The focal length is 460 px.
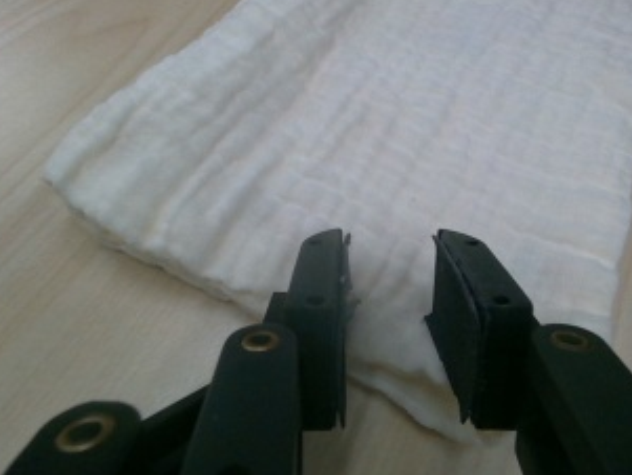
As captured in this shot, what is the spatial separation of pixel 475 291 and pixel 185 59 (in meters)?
0.101

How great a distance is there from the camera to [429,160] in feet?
0.443

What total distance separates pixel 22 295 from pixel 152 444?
7.0cm

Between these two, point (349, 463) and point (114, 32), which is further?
point (114, 32)

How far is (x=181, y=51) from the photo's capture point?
14.2 cm

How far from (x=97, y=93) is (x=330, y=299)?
0.111 metres

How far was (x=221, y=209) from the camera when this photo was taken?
0.334ft

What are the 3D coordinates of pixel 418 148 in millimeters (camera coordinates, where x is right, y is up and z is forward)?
(32, 27, 137)

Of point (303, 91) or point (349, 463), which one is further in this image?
point (303, 91)

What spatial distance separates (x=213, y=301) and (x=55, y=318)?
36mm

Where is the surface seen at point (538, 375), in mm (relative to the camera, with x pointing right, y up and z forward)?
(33, -20, 64)

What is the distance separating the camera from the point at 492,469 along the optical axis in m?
0.098

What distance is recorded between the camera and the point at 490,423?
0.074m

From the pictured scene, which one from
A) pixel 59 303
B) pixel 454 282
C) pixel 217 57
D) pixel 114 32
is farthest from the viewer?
pixel 114 32

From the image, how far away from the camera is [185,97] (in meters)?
0.117

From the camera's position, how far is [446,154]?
137 mm

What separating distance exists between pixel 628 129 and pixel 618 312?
7.1 cm

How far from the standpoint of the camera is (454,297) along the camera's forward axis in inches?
3.21

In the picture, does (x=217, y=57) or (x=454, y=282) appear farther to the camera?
(x=217, y=57)

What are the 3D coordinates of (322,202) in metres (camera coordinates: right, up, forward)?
(0.002, 0.008, 0.109)

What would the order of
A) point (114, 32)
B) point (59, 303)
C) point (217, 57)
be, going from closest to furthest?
point (59, 303) → point (217, 57) → point (114, 32)

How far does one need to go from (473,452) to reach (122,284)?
91mm

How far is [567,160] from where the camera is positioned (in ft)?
0.456
